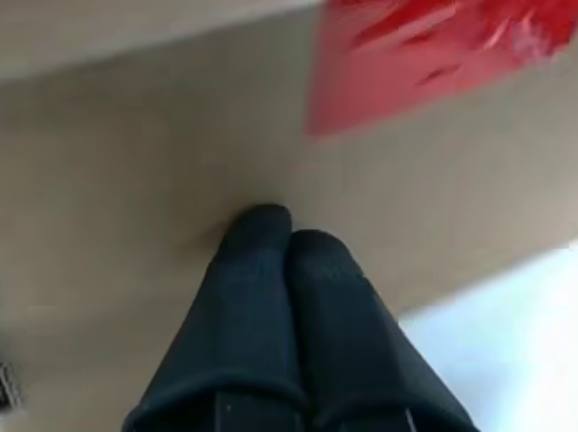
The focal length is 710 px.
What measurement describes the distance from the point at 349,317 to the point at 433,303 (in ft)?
0.293

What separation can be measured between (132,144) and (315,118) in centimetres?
2.4

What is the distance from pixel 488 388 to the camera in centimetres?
14.6

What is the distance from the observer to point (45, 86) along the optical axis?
0.216 ft

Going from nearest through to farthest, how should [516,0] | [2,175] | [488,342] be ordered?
1. [2,175]
2. [516,0]
3. [488,342]

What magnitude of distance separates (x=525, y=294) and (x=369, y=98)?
0.089m

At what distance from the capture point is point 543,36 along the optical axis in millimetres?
99

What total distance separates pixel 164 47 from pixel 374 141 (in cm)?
3.6

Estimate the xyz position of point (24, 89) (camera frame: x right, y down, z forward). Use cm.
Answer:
(-2.5, -1.2, 6.5)

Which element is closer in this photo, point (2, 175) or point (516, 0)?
point (2, 175)

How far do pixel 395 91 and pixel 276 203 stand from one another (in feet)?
0.070

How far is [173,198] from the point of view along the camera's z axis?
8.5 cm

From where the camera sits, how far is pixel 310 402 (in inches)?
2.51

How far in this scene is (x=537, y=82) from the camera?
0.106m

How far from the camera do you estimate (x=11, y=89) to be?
0.064 m

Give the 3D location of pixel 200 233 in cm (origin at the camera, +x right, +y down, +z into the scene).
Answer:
(-1.2, 0.2, 9.1)

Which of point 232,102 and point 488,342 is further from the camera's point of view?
point 488,342

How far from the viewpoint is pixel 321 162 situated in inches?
3.70

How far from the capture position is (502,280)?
0.534 ft

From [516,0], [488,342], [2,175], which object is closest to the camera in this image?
[2,175]

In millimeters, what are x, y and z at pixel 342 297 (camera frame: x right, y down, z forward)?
(5, 9, 74)
